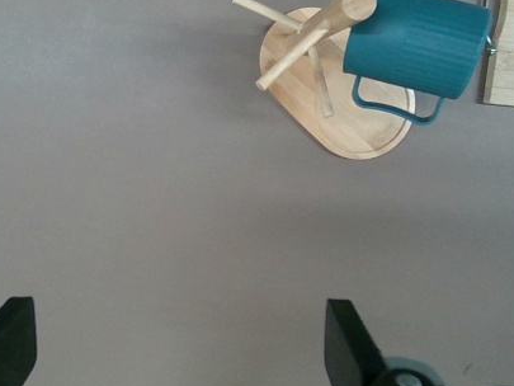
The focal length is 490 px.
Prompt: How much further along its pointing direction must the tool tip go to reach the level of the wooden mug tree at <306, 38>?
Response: 0.231 m

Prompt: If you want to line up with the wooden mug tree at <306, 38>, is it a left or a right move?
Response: Right

